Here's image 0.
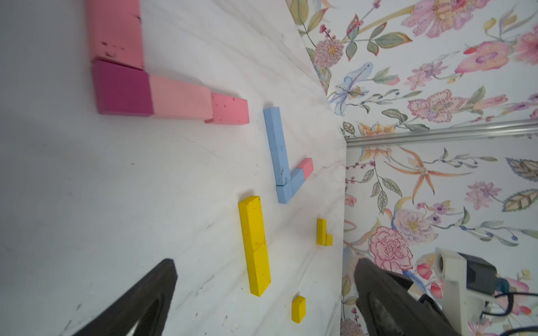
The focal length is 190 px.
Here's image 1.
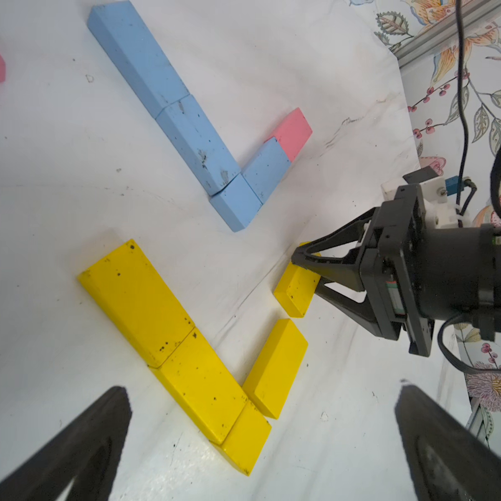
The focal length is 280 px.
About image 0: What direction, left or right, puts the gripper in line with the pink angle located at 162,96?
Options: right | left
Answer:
left
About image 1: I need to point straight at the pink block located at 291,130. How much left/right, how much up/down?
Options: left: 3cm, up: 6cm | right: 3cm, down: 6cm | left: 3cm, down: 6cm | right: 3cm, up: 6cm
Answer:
right: 3cm, up: 6cm
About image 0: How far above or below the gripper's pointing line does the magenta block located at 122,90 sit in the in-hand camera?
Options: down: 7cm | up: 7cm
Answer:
up: 7cm
